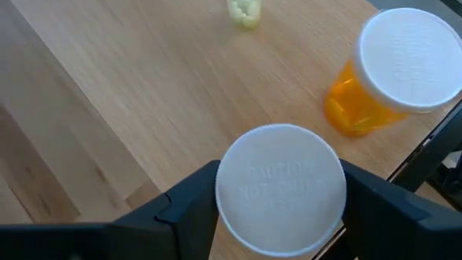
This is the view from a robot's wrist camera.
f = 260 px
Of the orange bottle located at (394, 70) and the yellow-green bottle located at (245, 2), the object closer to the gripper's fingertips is the orange bottle.
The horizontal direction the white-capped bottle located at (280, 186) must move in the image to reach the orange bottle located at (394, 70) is right.
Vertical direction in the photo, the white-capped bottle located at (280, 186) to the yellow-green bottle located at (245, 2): up.
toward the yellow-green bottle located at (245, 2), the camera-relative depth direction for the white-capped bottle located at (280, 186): farther
